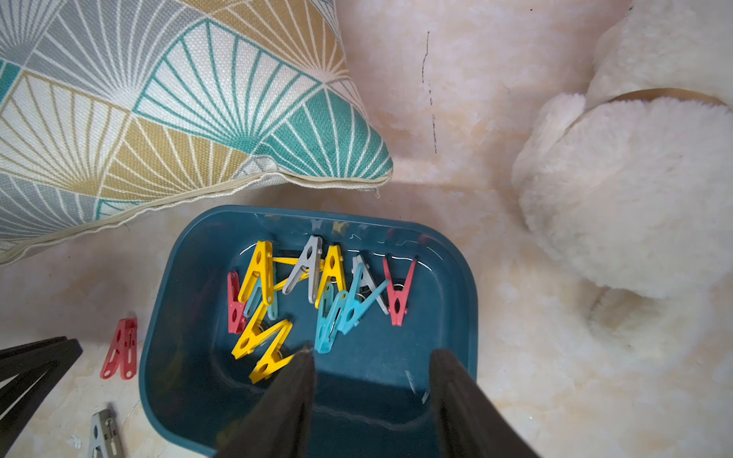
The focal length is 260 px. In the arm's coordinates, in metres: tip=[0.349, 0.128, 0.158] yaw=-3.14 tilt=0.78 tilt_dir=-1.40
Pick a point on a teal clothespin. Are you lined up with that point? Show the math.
Teal clothespin: at (355, 309)
Where the gripper would land if it went straight down: (397, 337)
Error right in the picture ≈ -0.034 m
Error up in the picture ≈ 0.022 m
Picture right, in the arm's axes = (cos(yaw), sin(yaw)) = (cos(-3.14), sin(-3.14)) = (-1.000, -0.002)
Picture up, in the arm's axes = (-sin(yaw), cos(yaw)) = (0.002, -1.000)
Move = error right × picture right + error up × picture up = -0.034 × (-1.000, -0.002) + 0.022 × (0.002, -1.000) = (0.034, -0.022) m
New position = tip + move = (0.349, 0.128) + (0.034, -0.022) = (0.383, 0.106) m
Length of the move = √(0.034² + (-0.022)²) = 0.040 m
Lined up (within 0.02 m)? 0.040 ≥ 0.02, so no
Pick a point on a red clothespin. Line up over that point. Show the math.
Red clothespin: at (123, 347)
Where the gripper would land if it went straight down: (397, 337)
Error right in the picture ≈ -0.295 m
Error up in the picture ≈ -0.016 m
Picture right, in the arm's axes = (cos(yaw), sin(yaw)) = (cos(-3.14), sin(-3.14)) = (-1.000, -0.002)
Picture up, in the arm's axes = (-sin(yaw), cos(yaw)) = (0.002, -1.000)
Move = error right × picture right + error up × picture up = -0.295 × (-1.000, -0.002) + (-0.016) × (0.002, -1.000) = (0.295, 0.017) m
New position = tip + move = (0.349, 0.128) + (0.295, 0.017) = (0.644, 0.145) m
Length of the move = √(0.295² + 0.017²) = 0.295 m
Lined up to begin with (within 0.02 m)? 0.295 ≥ 0.02, so no
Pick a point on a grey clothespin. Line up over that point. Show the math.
Grey clothespin: at (367, 282)
Where the gripper would land if it went straight down: (397, 337)
Error right in the picture ≈ -0.025 m
Error up in the picture ≈ 0.045 m
Picture right, in the arm's axes = (cos(yaw), sin(yaw)) = (cos(-3.14), sin(-3.14)) = (-1.000, -0.002)
Picture up, in the arm's axes = (-sin(yaw), cos(yaw)) = (0.002, -1.000)
Move = error right × picture right + error up × picture up = -0.025 × (-1.000, -0.002) + 0.045 × (0.002, -1.000) = (0.025, -0.045) m
New position = tip + move = (0.349, 0.128) + (0.025, -0.045) = (0.374, 0.083) m
Length of the move = √(0.025² + (-0.045)²) = 0.051 m
Lined up to begin with (within 0.02 m)? 0.051 ≥ 0.02, so no
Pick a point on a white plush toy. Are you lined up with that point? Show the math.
White plush toy: at (622, 177)
Where the gripper would land if it went straight down: (397, 337)
Error right in the picture ≈ 0.132 m
Error up in the picture ≈ 0.087 m
Picture right, in the arm's axes = (cos(yaw), sin(yaw)) = (cos(-3.14), sin(-3.14)) = (-1.000, -0.002)
Picture up, in the arm's axes = (-sin(yaw), cos(yaw)) = (0.002, -1.000)
Move = error right × picture right + error up × picture up = 0.132 × (-1.000, -0.002) + 0.087 × (0.002, -1.000) = (-0.132, -0.087) m
New position = tip + move = (0.349, 0.128) + (-0.132, -0.087) = (0.217, 0.041) m
Length of the move = √((-0.132)² + (-0.087)²) = 0.158 m
Lined up (within 0.02 m)? 0.158 ≥ 0.02, so no
